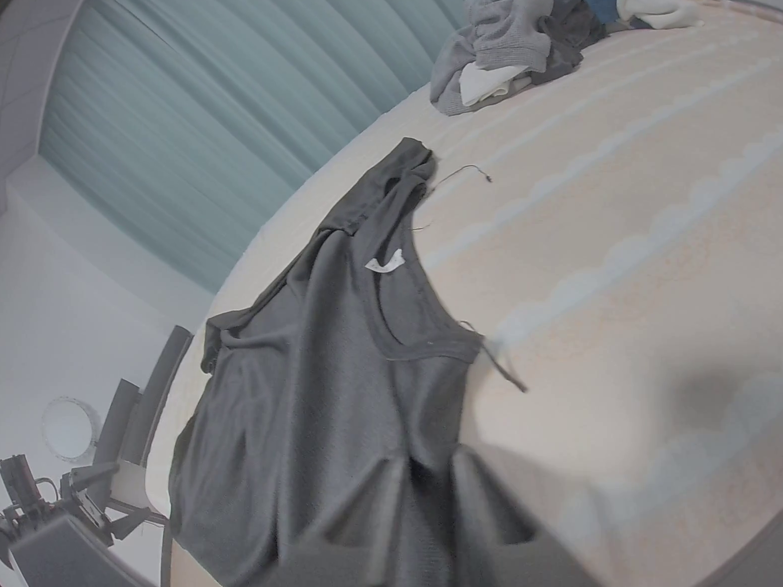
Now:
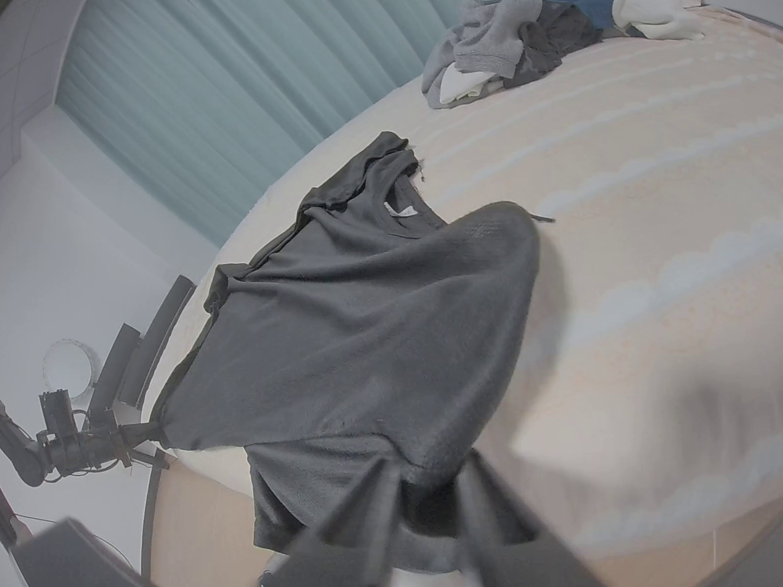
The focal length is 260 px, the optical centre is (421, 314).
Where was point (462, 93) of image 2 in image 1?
[487, 93]
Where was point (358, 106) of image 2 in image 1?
[346, 135]
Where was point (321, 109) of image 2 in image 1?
[307, 144]
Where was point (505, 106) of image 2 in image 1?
[550, 99]
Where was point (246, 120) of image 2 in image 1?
[232, 161]
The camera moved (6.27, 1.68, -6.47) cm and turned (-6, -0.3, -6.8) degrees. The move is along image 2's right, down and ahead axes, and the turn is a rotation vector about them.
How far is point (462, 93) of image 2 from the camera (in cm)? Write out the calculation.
Match in image 1: (487, 93)
Lens distortion: too large to triangulate
Depth ≈ 29.6 cm
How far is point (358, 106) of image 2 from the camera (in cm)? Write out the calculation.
Match in image 1: (346, 135)
Lens distortion: too large to triangulate
Depth ≈ 127.7 cm
